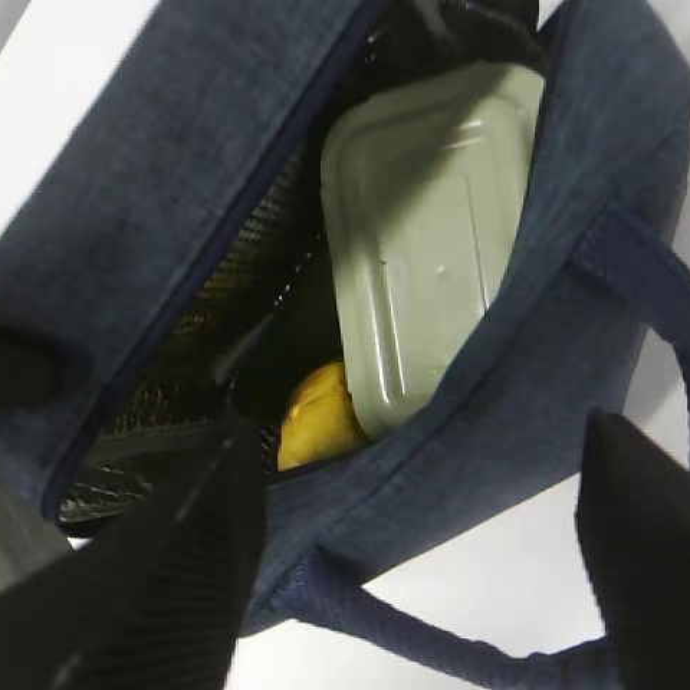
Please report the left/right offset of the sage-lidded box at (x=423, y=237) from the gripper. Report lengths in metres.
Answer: Roughly 0.005 metres to the right for the sage-lidded box at (x=423, y=237).
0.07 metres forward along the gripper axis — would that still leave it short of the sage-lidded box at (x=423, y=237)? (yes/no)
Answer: Yes
